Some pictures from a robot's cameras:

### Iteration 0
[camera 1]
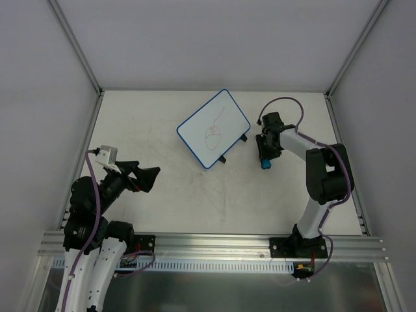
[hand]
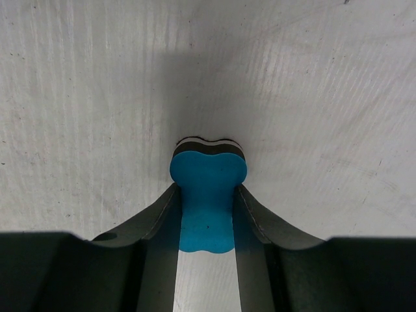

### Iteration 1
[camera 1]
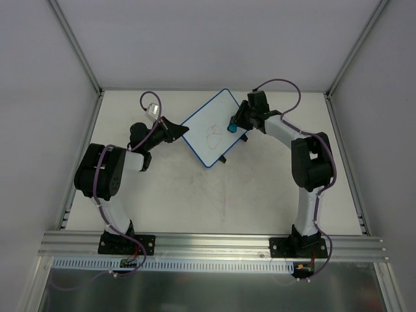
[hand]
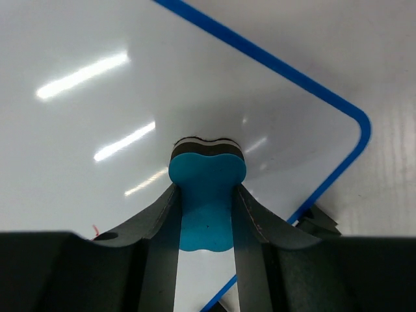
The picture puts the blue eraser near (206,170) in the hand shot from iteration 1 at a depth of one hundred thirty-three millimetres.
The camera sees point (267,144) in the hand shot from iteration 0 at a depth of one hundred forty-eight millimetres.
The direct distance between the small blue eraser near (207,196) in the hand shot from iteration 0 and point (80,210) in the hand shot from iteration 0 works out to ninety-two millimetres.
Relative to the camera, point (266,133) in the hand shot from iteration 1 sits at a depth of one hundred forty-eight millimetres.
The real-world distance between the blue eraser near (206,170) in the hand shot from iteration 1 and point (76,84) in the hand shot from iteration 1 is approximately eighty millimetres.
